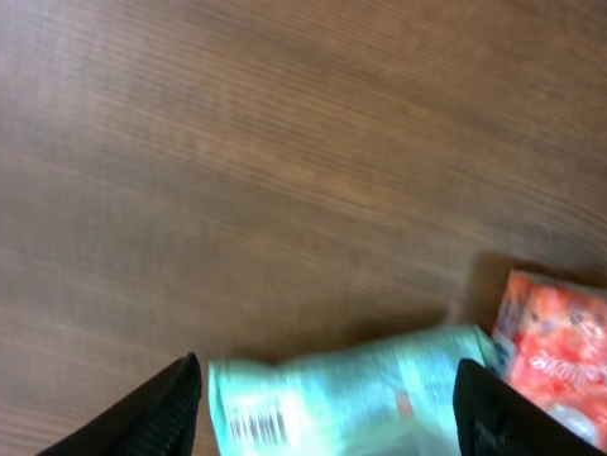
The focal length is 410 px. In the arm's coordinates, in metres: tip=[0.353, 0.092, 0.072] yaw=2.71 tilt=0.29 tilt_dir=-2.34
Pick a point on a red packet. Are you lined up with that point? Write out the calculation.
Red packet: pixel (574, 333)
Spot straight below the gripper: (308, 279)
Gap right in the picture: about 0.103 m
Gap up in the picture: about -0.016 m
Picture right, in the arm's axes = (cos(yaw), sin(yaw)) = (cos(2.71), sin(2.71)) = (-0.908, 0.418)
Picture up, in the arm's axes = (-sin(yaw), cos(yaw)) = (-0.418, -0.908)
Move = gap right * picture right + gap up * picture up = 0.103 * (-0.908, 0.418) + (-0.016) * (-0.418, -0.908) = (-0.087, 0.058) m
Goal = tip + move = (0.353, 0.092) + (-0.087, 0.058) = (0.266, 0.150) m
Length of the move = sqrt((-0.087)^2 + 0.058^2) = 0.105 m
Lined up (within 0.02 m)? 0.105 >= 0.02, so no
